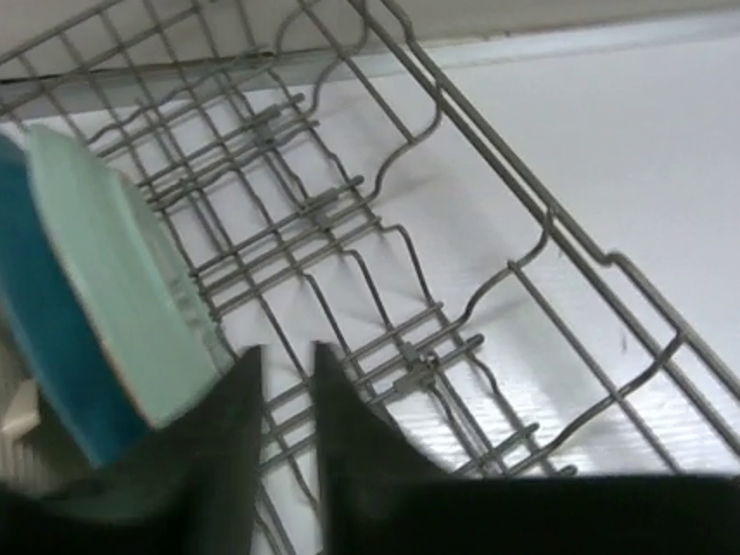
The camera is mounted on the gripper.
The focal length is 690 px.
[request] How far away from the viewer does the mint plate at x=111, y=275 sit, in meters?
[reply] The mint plate at x=111, y=275 lies at roughly 0.218 m from the camera.
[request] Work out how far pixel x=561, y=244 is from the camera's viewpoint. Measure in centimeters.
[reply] Seen from the camera, pixel x=561, y=244 lies at a depth of 35.3 cm.
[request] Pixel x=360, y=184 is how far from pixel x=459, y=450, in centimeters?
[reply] distance from pixel x=459, y=450 to pixel x=360, y=184 is roughly 17.5 cm
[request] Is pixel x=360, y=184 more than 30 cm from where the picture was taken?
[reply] yep
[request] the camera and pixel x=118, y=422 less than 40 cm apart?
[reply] yep
